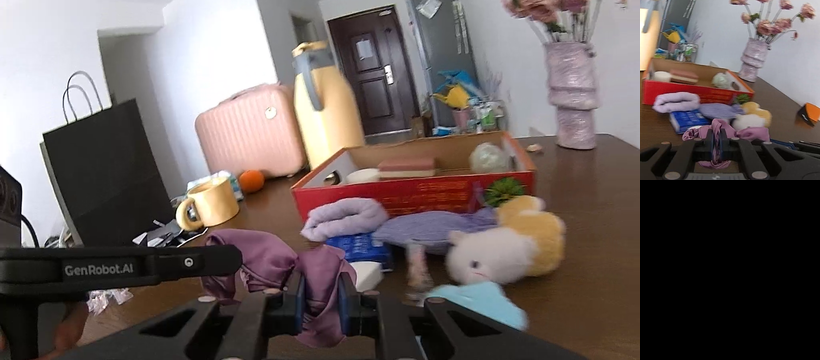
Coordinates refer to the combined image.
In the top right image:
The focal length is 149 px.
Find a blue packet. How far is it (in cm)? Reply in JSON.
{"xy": [687, 120], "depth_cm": 31.5}
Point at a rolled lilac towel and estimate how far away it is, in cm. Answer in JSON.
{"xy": [677, 101], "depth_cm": 33.3}
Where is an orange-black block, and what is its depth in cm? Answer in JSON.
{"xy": [810, 115], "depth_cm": 59.1}
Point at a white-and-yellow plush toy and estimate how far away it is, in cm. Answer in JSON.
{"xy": [752, 116], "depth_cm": 36.4}
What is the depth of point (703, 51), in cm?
206.4
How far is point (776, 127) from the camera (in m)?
0.451
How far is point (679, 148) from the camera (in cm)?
8.5
